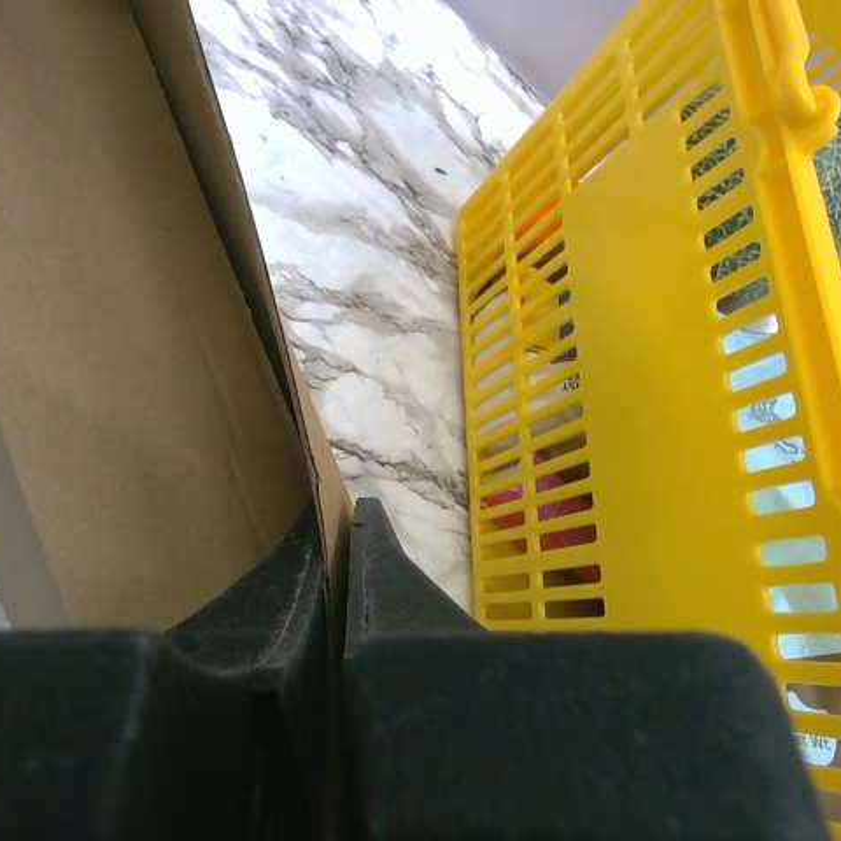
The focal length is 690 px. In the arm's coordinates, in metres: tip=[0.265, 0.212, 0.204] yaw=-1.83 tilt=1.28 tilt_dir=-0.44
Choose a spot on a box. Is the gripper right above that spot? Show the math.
Box: pixel (74, 270)
Where the gripper would land: (141, 602)
Gap right in the picture ≈ -0.060 m
Gap up in the picture ≈ 0.047 m
Picture right, in the arm's axes = (cos(yaw), sin(yaw)) = (cos(-1.83), sin(-1.83)) = (-0.256, -0.967)
Picture up, in the arm's axes = (-sin(yaw), cos(yaw)) = (0.967, -0.256)
Move = gap right * picture right + gap up * picture up = -0.060 * (-0.256, -0.967) + 0.047 * (0.967, -0.256) = (0.061, 0.046) m
Goal = tip + move = (0.265, 0.212) + (0.061, 0.046) = (0.326, 0.258) m
Length of the move = sqrt(0.061^2 + 0.046^2) = 0.076 m
Lined up (within 0.02 m)? 0.076 >= 0.02, so no
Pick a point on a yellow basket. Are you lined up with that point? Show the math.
Yellow basket: pixel (631, 508)
Where the gripper would land: (141, 602)
Gap right in the picture ≈ 0.170 m
Gap up in the picture ≈ 0.034 m
Picture right, in the arm's axes = (cos(yaw), sin(yaw)) = (cos(-1.83), sin(-1.83)) = (-0.256, -0.967)
Picture up, in the arm's axes = (-sin(yaw), cos(yaw)) = (0.967, -0.256)
Move = gap right * picture right + gap up * picture up = 0.170 * (-0.256, -0.967) + 0.034 * (0.967, -0.256) = (-0.011, -0.173) m
Goal = tip + move = (0.265, 0.212) + (-0.011, -0.173) = (0.254, 0.039) m
Length of the move = sqrt((-0.011)^2 + (-0.173)^2) = 0.173 m
Lined up (within 0.02 m)? 0.173 >= 0.02, so no
